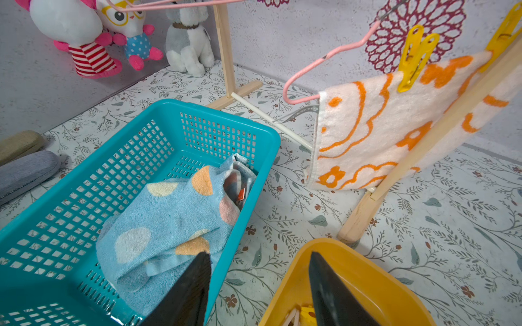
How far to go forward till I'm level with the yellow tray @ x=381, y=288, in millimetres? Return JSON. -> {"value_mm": 80}
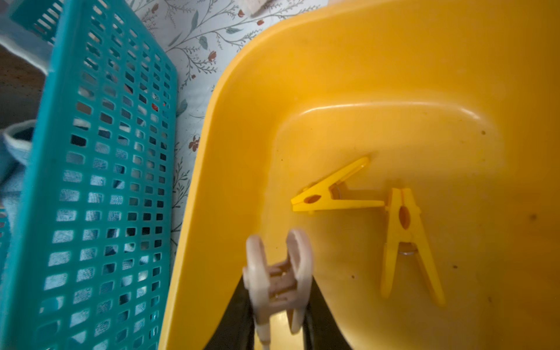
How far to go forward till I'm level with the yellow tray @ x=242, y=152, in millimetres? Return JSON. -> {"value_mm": 60}
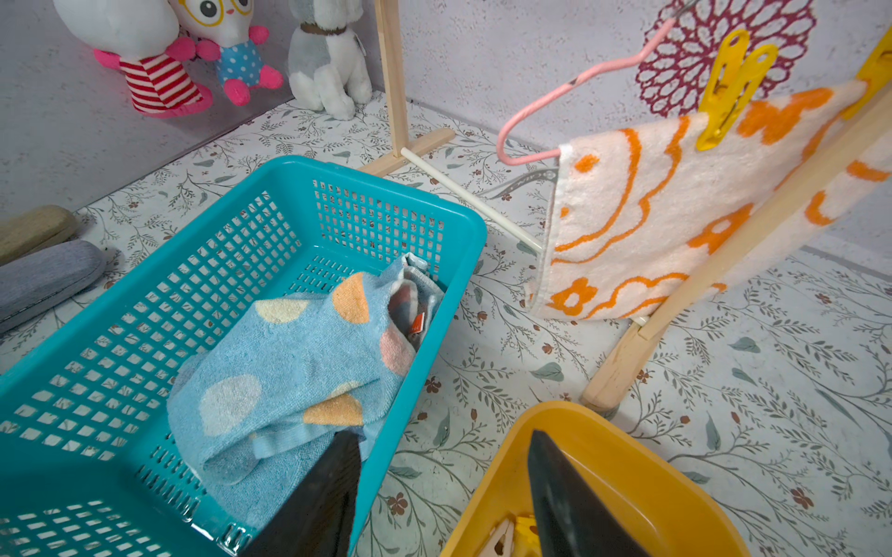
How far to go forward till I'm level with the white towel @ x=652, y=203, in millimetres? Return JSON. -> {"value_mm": 160}
